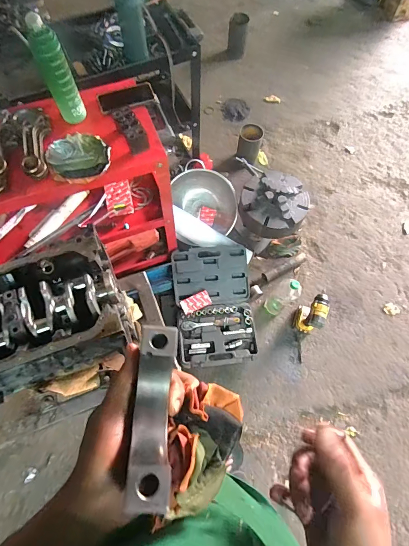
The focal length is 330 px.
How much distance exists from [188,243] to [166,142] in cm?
53.3

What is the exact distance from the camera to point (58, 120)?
1.016m

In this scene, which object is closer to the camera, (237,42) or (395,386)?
(395,386)

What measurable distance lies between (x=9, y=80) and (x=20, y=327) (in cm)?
81.2

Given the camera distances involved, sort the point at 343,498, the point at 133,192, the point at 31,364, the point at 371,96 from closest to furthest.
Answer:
the point at 343,498 → the point at 31,364 → the point at 133,192 → the point at 371,96

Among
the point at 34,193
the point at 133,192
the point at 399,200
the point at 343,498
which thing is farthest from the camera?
the point at 399,200

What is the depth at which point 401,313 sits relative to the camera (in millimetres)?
1554

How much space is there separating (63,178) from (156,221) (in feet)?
1.315

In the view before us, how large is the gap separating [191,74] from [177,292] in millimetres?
856

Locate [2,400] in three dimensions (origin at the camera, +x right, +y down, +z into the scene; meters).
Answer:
(-0.633, 0.399, 1.022)

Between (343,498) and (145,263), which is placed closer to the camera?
(343,498)

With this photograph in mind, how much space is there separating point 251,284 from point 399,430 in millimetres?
859

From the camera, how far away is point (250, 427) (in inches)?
52.68

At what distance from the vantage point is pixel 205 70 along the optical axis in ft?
7.169

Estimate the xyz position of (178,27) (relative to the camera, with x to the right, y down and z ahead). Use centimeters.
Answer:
(-9.7, -92.3, 122.6)

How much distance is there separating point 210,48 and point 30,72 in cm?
150.2

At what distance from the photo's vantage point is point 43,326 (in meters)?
0.835

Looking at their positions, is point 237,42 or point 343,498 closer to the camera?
point 343,498

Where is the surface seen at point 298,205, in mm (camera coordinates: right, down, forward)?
(421, -304, 1459)

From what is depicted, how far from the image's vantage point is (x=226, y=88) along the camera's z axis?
2135 mm

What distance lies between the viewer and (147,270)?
1.523 m

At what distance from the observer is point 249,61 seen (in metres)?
2.263

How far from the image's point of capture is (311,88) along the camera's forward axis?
2.174 meters
